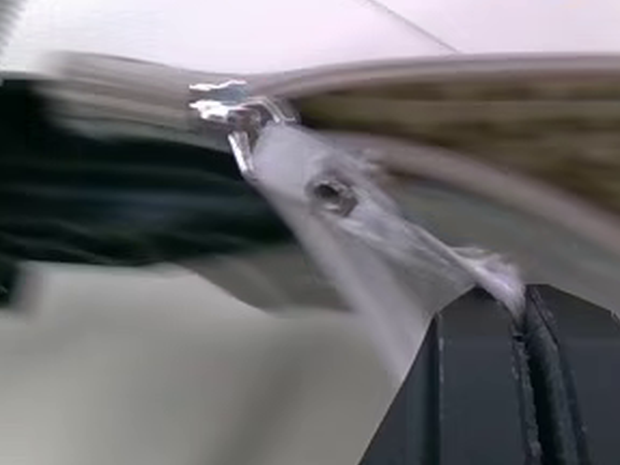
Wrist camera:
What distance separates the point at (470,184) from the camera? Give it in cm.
10.5 centimeters from the camera.
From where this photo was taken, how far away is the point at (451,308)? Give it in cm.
Estimated at 8.3 centimeters.
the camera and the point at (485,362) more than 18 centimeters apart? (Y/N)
N.
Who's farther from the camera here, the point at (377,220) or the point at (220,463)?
Probably the point at (220,463).
